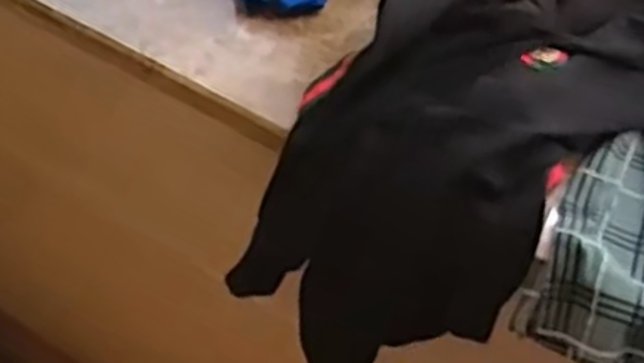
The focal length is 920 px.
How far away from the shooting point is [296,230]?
2.386ft

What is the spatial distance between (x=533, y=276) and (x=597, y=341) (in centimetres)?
5.8

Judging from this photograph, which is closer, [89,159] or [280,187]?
[280,187]

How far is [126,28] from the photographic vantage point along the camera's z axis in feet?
2.573

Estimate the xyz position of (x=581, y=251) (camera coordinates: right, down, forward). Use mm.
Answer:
(175, 46, 647)

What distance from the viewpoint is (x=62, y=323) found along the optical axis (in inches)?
72.13

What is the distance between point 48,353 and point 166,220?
0.371 meters

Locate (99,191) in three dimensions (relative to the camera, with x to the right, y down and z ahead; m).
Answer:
(-0.439, 0.021, 1.800)

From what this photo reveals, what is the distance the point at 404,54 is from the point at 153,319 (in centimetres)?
123.1

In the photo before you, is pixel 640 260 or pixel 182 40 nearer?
pixel 640 260

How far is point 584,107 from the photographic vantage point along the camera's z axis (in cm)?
72.0

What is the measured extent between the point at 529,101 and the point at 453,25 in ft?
0.324

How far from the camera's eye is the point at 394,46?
69.9 cm

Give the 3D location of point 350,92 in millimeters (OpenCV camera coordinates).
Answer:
(20, -66, 679)

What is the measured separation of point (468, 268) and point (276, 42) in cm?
25.7

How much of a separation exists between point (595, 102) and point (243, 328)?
1.207m

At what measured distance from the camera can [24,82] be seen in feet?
5.659

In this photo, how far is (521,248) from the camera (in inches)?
25.95

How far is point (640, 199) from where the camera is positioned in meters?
0.699

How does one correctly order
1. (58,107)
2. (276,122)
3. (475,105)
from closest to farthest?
(475,105) < (276,122) < (58,107)

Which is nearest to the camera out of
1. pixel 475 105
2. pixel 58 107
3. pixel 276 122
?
pixel 475 105

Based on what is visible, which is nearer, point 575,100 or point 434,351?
point 575,100

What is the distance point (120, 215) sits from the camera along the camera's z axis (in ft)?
5.945
